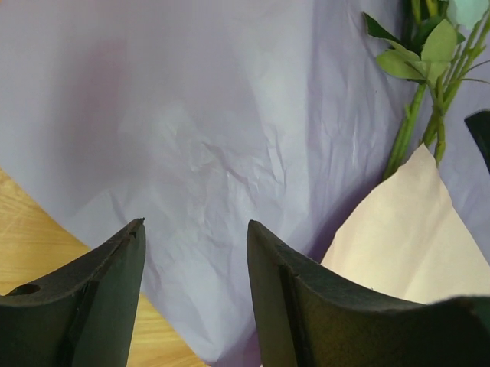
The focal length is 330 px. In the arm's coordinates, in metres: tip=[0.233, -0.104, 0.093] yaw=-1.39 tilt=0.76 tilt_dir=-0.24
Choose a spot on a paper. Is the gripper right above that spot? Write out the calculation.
Paper: at (197, 115)
Spot straight below the gripper: (148, 185)
Gap right in the image ≈ 0.035 m
Gap up in the image ≈ 0.048 m
Image right, in the arm's axes = (cos(yaw), sin(yaw)) = (cos(-1.39), sin(-1.39)) = (0.180, -0.984)
Image up, in the arm's axes = (-sin(yaw), cos(yaw)) = (0.984, 0.180)
Move = gap right · image right + gap up · image up = 0.035 · (0.180, -0.984) + 0.048 · (0.984, 0.180) = (0.054, -0.026) m
Target = tip + move = (0.233, -0.104) + (0.054, -0.026) = (0.287, -0.130) m
Length of the move = √(0.054² + (-0.026)²) = 0.060 m
Lined up (within 0.02 m)? 0.060 ≥ 0.02, so no
